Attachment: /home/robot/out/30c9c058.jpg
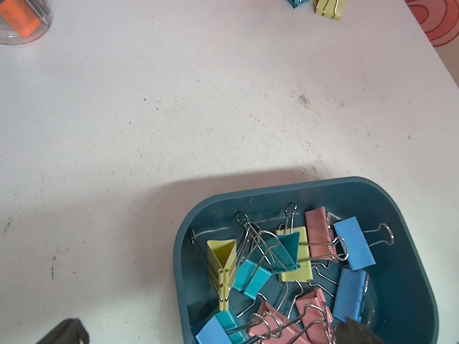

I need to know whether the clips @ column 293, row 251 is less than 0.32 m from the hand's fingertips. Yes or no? yes
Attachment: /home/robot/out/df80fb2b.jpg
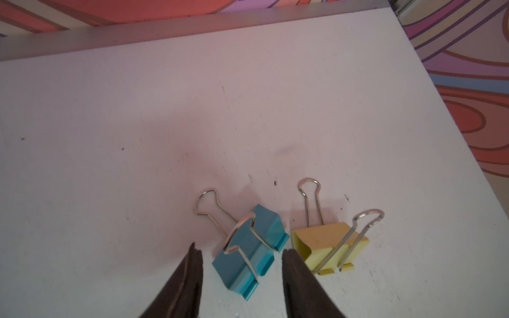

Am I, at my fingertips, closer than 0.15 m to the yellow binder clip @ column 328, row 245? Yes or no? yes
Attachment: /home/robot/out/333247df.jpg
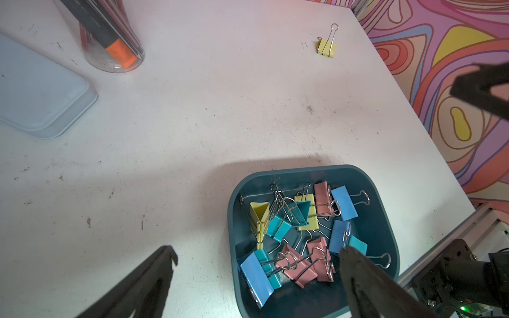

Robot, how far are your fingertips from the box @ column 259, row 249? approximately 0.15 m
